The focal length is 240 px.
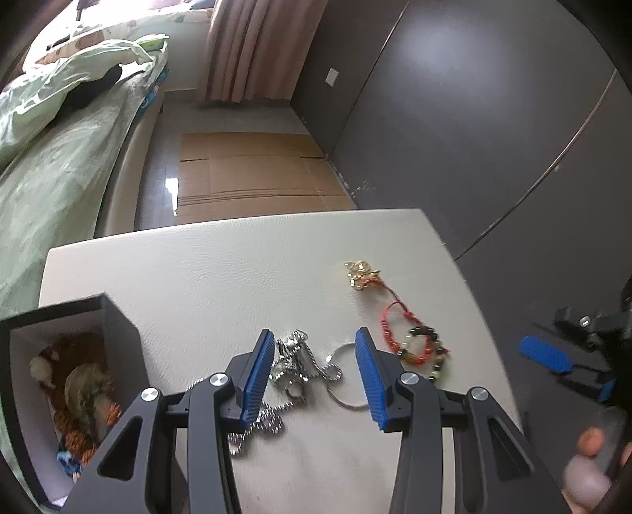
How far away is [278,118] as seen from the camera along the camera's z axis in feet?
4.00

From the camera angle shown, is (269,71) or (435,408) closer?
(435,408)

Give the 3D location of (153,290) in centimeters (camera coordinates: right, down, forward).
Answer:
(-11.8, 1.4, 14.9)

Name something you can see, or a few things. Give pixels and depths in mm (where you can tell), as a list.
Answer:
- gold charm (362, 273): 211 mm
- dark bead bracelet (438, 361)
- red cord bracelet (395, 328)
- key ring (300, 366)
- green quilt (51, 158)
- black jewelry box (59, 388)

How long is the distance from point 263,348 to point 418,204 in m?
0.73

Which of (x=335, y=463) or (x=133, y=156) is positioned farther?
(x=133, y=156)

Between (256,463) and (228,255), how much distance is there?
0.15m

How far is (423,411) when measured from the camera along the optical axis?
0.06m

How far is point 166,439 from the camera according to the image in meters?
0.05

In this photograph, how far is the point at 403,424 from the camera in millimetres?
64

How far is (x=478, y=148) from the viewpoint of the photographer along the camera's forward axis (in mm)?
466

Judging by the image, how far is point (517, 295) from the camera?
44.6cm

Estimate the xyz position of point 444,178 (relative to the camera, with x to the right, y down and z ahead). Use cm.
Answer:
(36.8, -26.3, 59.2)

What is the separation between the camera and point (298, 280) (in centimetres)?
19.4

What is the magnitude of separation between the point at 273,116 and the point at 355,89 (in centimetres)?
61.2

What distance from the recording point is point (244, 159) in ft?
3.06

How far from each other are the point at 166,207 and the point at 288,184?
480mm

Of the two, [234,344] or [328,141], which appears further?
[328,141]
